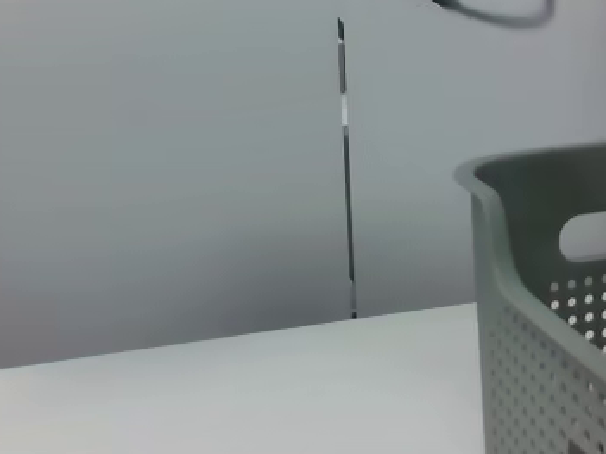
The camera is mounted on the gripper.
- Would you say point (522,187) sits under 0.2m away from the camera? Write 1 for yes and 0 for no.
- 0
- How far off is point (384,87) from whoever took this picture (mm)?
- 895mm
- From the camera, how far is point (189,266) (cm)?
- 92.2cm
